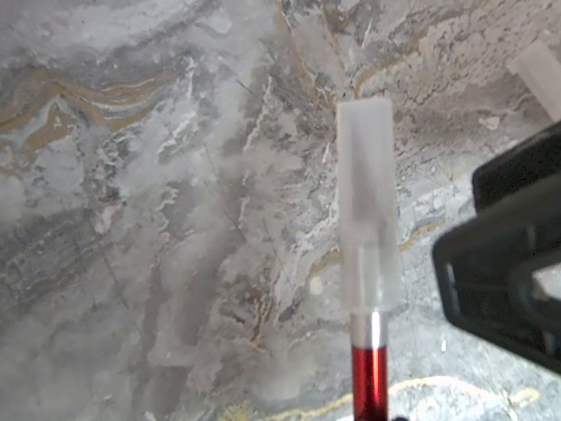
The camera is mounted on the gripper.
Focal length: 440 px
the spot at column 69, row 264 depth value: 14 centimetres
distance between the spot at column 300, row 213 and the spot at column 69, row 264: 7 centimetres
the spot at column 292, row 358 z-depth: 14 centimetres
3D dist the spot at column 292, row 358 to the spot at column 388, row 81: 9 centimetres
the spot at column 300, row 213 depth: 14 centimetres
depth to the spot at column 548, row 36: 13 centimetres
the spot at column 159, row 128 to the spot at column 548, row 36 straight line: 13 centimetres
